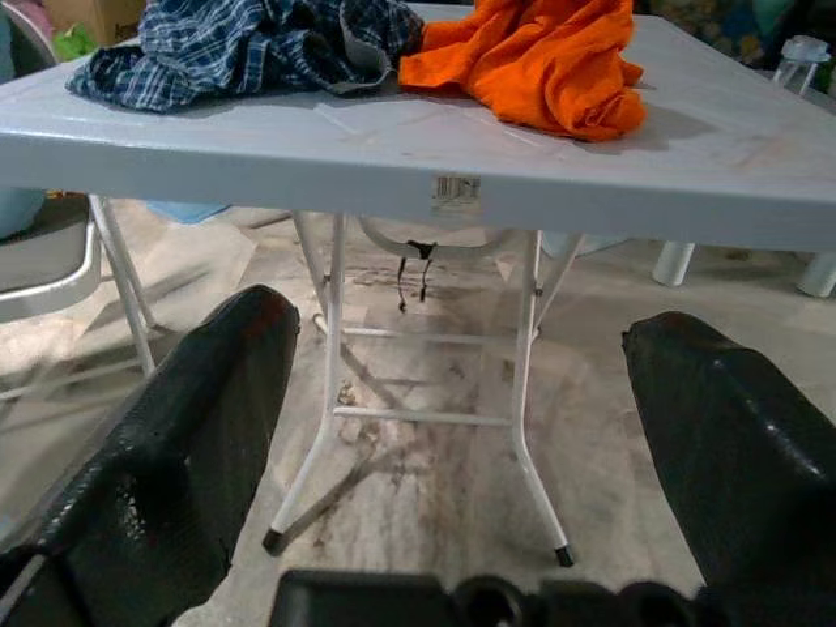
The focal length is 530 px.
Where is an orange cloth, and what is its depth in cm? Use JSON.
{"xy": [541, 62], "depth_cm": 41.1}
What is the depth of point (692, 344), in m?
0.083
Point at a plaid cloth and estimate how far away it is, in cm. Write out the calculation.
Location: (201, 48)
Edges: (94, 56), (400, 56)
Size in the image = 400 - 94 = 306 px
Physical size ~ 25.5 cm
Depth = focal length * physical size / size in the image = 530 * 25.5 / 306 = 44.2 cm
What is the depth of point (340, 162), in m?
0.358
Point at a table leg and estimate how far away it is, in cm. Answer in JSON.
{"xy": [280, 525], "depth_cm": 89.2}
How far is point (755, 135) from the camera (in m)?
0.460
